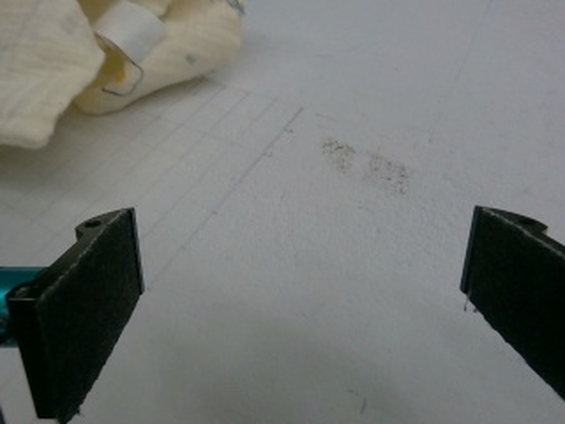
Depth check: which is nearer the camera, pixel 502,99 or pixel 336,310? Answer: pixel 336,310
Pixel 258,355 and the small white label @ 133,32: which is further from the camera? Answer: the small white label @ 133,32
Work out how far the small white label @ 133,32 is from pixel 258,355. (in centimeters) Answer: 19.1 cm
